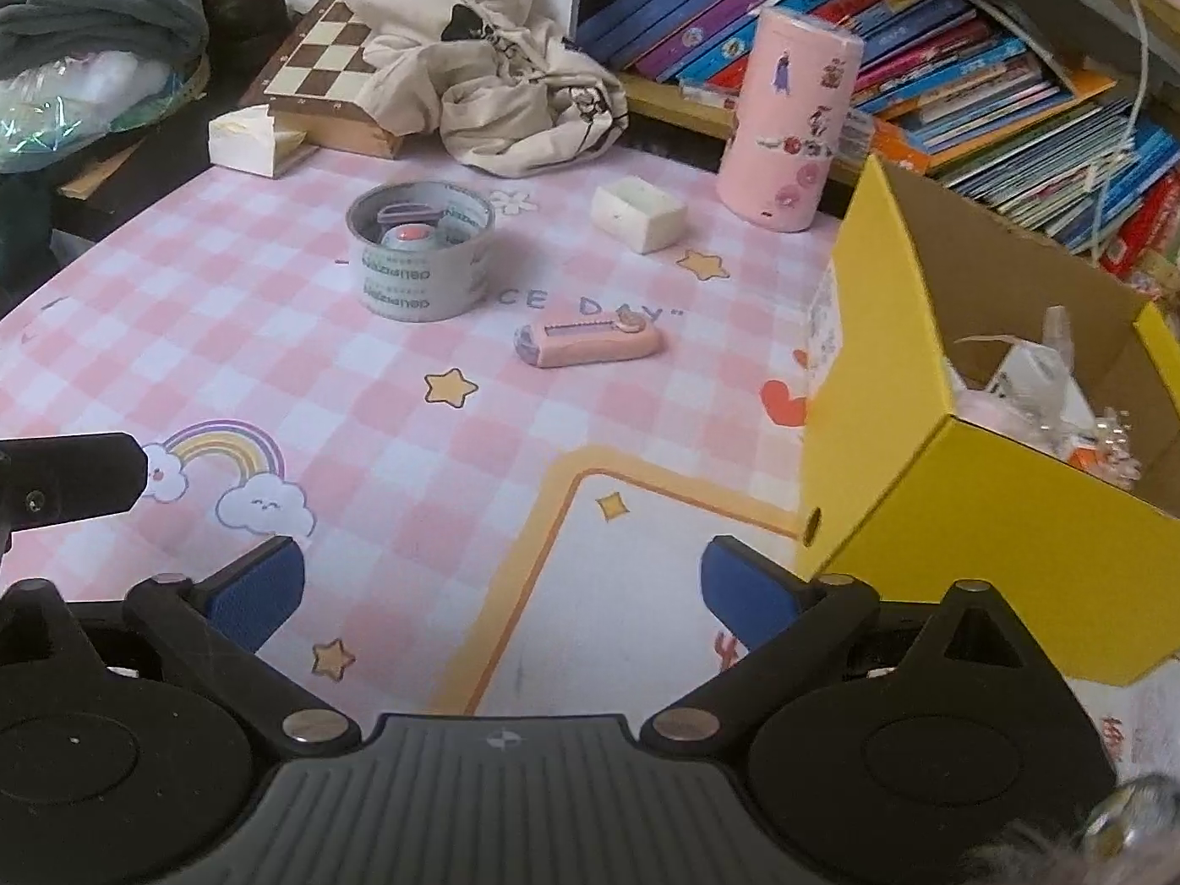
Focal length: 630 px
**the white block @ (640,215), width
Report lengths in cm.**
6.6 cm

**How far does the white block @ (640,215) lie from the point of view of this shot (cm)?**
38.2 cm

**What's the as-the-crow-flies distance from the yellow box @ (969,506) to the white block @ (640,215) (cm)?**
27.4 cm

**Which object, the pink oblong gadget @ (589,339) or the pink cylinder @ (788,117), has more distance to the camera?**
the pink cylinder

